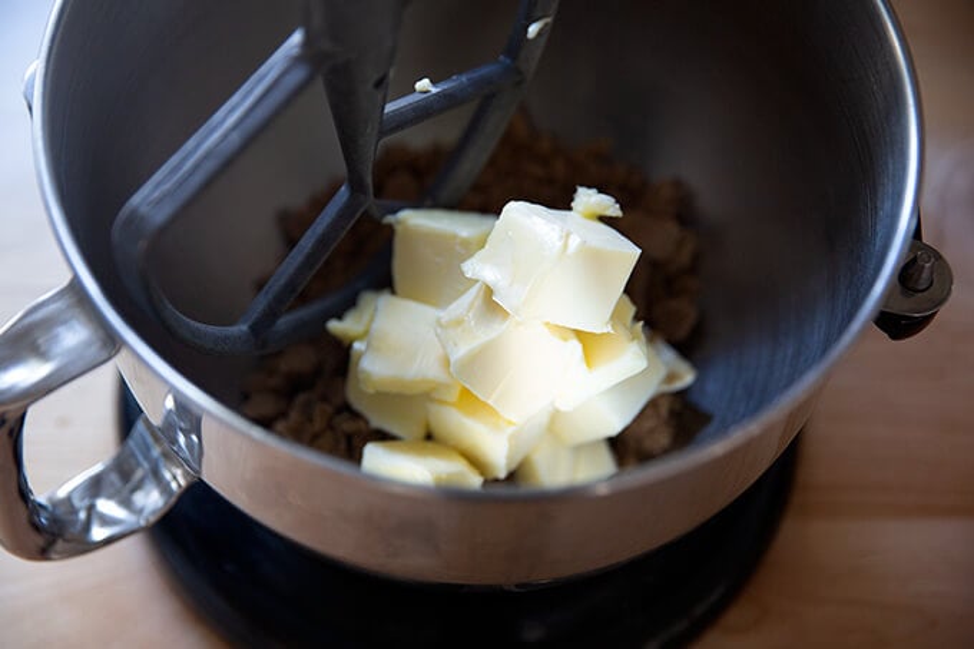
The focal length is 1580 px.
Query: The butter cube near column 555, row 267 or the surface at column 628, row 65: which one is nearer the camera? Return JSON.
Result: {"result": "butter cube near column 555, row 267"}
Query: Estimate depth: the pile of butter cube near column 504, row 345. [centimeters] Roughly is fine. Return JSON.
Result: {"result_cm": 43}
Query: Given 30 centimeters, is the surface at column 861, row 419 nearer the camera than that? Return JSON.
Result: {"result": false}
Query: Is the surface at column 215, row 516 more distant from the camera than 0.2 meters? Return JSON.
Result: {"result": true}
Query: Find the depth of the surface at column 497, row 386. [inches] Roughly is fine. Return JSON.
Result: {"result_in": 17}
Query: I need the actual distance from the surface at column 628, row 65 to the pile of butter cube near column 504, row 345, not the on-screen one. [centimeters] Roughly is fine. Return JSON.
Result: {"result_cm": 12}
